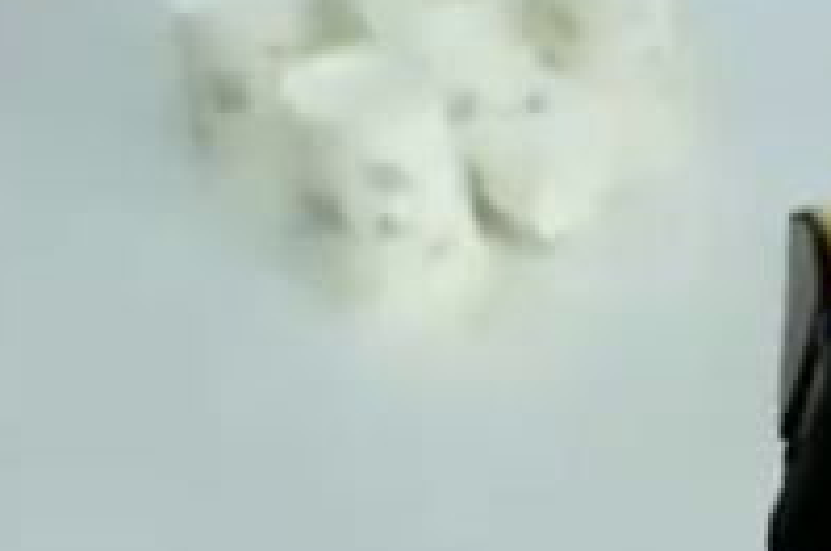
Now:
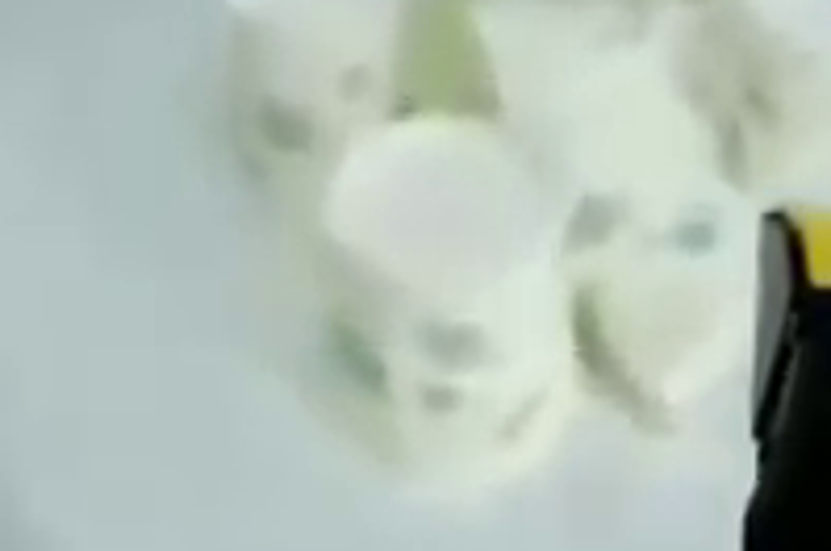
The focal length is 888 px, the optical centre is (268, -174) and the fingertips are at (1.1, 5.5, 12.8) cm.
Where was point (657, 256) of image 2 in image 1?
[511, 124]
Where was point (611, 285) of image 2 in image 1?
[484, 152]
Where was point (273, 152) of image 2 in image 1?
[218, 114]
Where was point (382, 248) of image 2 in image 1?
[332, 112]
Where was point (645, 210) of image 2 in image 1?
[496, 97]
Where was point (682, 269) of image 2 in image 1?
[529, 128]
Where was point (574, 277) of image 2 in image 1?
[458, 149]
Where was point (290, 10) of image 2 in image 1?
[225, 7]
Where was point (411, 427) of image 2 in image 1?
[366, 252]
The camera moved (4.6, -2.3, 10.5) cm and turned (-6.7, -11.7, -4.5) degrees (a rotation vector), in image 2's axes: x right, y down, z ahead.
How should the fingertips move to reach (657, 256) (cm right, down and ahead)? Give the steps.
Match in image 1: (511, 124)
Lens distortion: too large to triangulate
Depth ≈ 17.9 cm
Right of the camera ≈ 9.3 cm
Down from the camera ≈ 10.3 cm
Offset = (right, down, depth) − fingertips = (9.3, 10.3, 17.9) − (1.1, 5.5, 12.8) = (8.2, 4.8, 5.1) cm
Between the fingers? no
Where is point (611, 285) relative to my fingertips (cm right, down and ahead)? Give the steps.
Match in image 1: (484, 152)
Lens distortion: too large to triangulate
Depth ≈ 18.7 cm
Right of the camera ≈ 8.5 cm
Down from the camera ≈ 11.4 cm
Offset = (right, down, depth) − fingertips = (8.5, 11.4, 18.7) − (1.1, 5.5, 12.8) = (7.4, 5.9, 5.9) cm
Between the fingers? no
